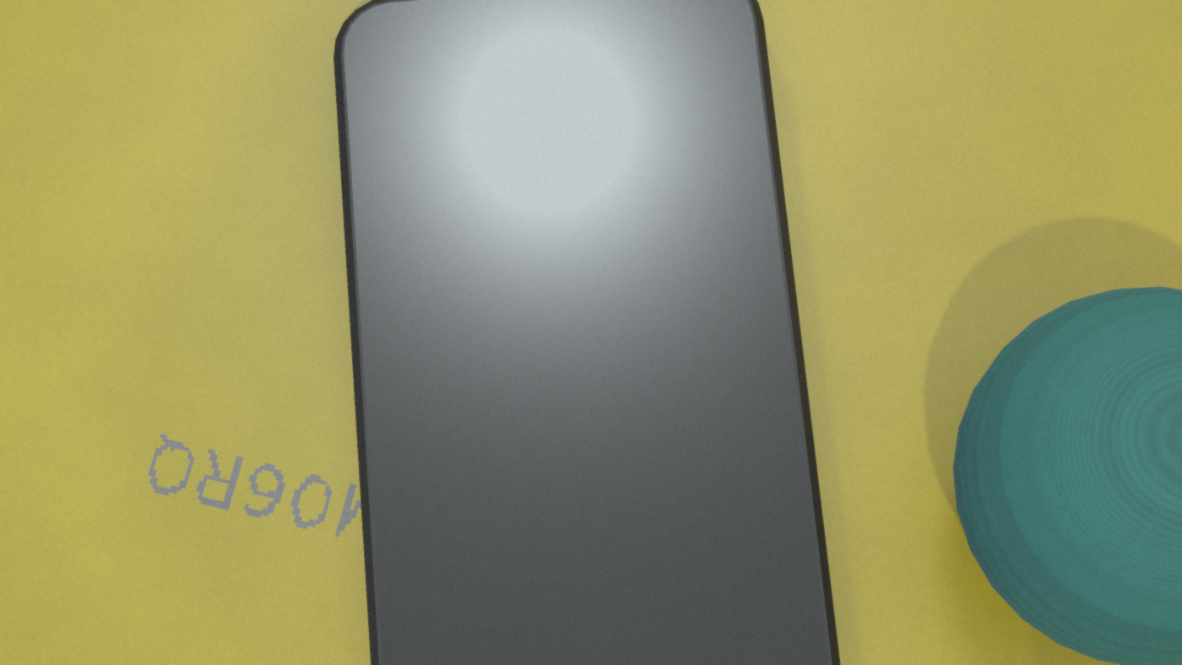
Could you estimate how far the point at 653,662 is from the camera? No need to be exact. Don't use digits.
twelve inches
In three-dimensional space, how far apart are the point at 714,10 and the point at 662,545? No need to be exact. Don't use digits.
four inches
Work out which of the point at 1146,305 and the point at 714,10 is closer to the camera.
the point at 1146,305
Q: distance between the point at 653,662 and the point at 752,520? No need to be exact. Don't use digits.
one inch
